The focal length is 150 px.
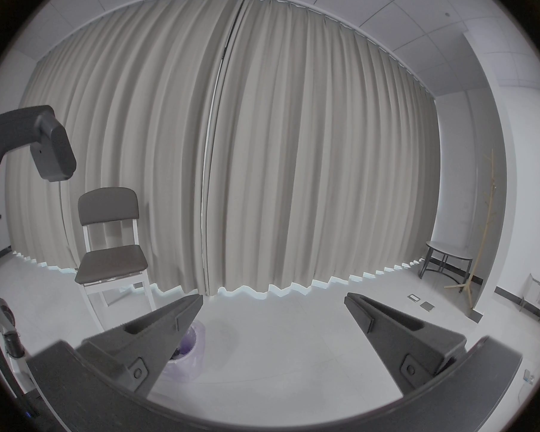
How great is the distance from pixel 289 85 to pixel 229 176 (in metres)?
0.83

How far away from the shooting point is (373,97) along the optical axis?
1.15m

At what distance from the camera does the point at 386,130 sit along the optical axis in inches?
48.37

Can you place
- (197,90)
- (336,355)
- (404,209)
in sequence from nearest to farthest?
(336,355), (197,90), (404,209)

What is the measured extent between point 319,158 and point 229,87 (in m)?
0.83

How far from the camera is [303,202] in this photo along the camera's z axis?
115.8cm

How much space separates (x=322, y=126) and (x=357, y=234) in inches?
38.44

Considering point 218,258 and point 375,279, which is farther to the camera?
point 375,279

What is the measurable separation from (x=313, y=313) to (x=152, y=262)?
1301 mm

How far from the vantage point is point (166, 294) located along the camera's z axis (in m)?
0.99

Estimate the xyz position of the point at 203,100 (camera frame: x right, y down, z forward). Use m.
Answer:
(-0.439, -0.768, 0.840)

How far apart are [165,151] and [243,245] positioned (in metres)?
0.85

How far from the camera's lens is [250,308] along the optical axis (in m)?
1.00

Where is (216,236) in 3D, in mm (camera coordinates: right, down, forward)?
(-371, 139, 1026)

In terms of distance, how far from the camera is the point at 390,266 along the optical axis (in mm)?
1549

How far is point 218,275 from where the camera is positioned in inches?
43.03

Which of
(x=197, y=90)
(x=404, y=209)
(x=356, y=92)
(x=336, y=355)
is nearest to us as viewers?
(x=336, y=355)

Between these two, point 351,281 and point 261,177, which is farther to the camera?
point 351,281

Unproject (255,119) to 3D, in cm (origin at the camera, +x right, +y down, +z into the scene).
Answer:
(-10.3, -66.8, 96.8)

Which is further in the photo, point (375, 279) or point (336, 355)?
point (375, 279)

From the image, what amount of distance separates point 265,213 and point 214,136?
0.61m

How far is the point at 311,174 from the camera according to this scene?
114.8cm

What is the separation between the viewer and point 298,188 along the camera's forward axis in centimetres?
110.3
